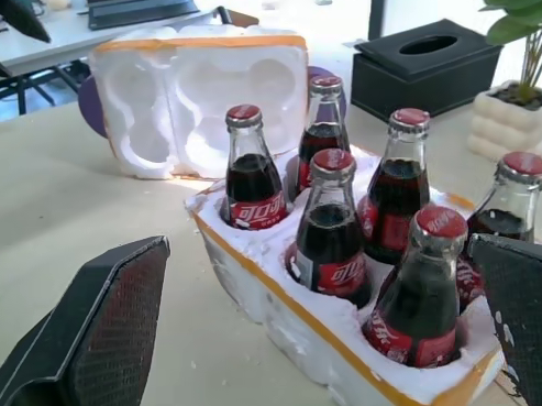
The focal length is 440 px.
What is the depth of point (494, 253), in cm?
9.2
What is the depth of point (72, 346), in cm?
6.0
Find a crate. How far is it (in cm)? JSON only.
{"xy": [339, 344], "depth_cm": 27.2}
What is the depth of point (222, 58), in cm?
47.9
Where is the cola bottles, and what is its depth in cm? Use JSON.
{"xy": [334, 239], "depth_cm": 28.3}
